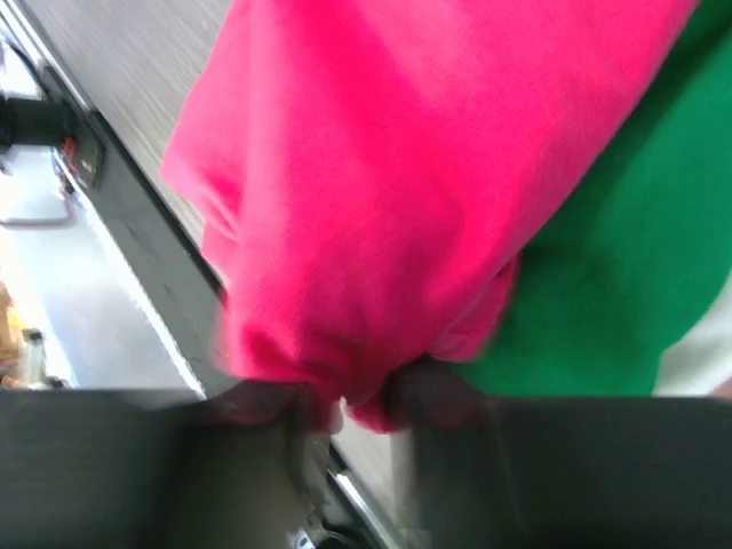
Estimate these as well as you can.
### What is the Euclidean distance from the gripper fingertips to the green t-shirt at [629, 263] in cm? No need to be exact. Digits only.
8

